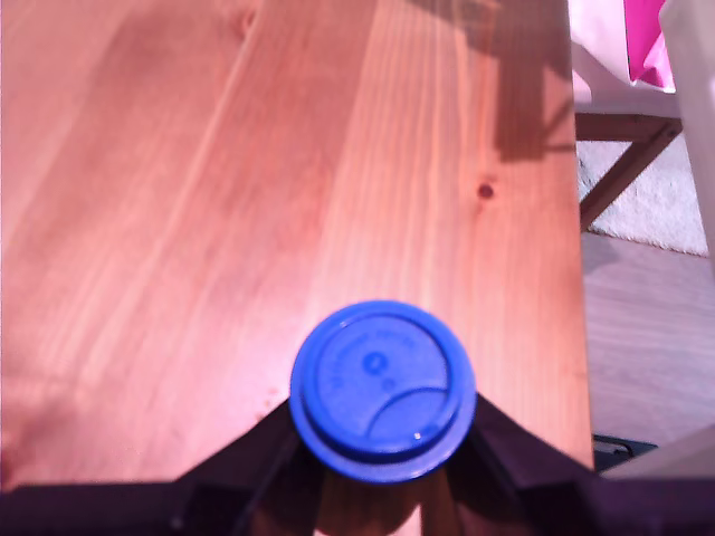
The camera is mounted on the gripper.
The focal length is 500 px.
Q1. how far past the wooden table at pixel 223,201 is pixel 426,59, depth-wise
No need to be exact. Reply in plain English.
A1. My estimate is 4 centimeters.

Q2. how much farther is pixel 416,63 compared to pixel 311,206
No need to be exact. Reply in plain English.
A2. By about 4 centimeters.

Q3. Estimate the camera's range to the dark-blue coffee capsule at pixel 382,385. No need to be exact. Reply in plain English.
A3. The dark-blue coffee capsule at pixel 382,385 sits about 10 centimeters away.

